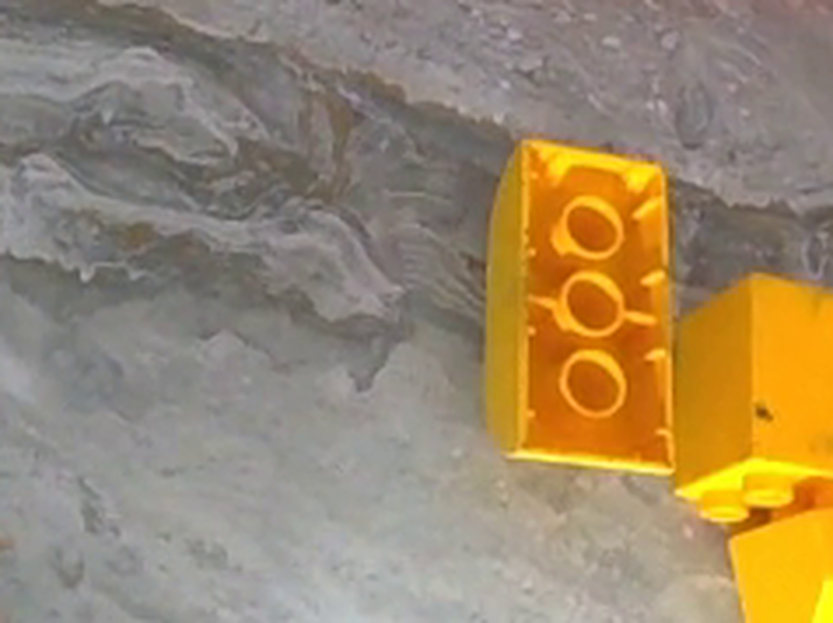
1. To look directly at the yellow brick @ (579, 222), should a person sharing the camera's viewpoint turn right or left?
right
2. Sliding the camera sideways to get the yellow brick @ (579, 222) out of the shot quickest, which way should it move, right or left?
left
